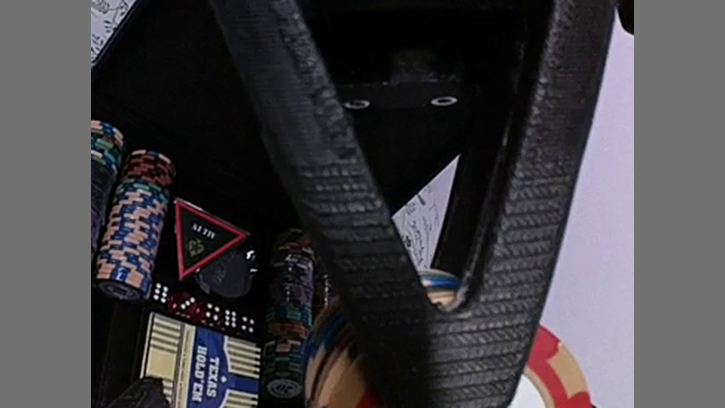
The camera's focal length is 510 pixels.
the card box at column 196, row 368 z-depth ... 308 millimeters
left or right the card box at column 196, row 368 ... left
